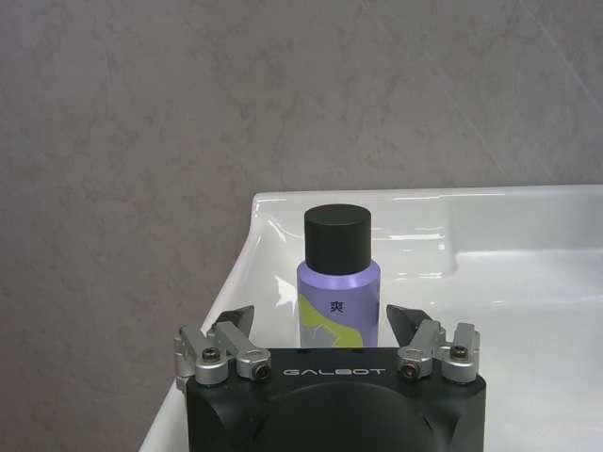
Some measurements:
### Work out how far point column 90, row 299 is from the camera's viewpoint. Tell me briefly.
Depth: 49.5 cm.

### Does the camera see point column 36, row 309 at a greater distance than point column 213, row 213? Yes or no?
yes

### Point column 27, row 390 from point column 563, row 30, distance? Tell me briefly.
Somewhere around 83.6 cm.

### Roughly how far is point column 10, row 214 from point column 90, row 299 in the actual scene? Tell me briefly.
approx 14.3 cm

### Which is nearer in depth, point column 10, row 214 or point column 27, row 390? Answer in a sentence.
The closer one is point column 10, row 214.

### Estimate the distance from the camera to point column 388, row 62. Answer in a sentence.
The depth is 36.6 cm.

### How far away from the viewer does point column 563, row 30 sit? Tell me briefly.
About 34.8 cm from the camera.

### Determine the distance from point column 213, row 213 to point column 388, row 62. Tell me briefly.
About 25.1 cm, straight-line.

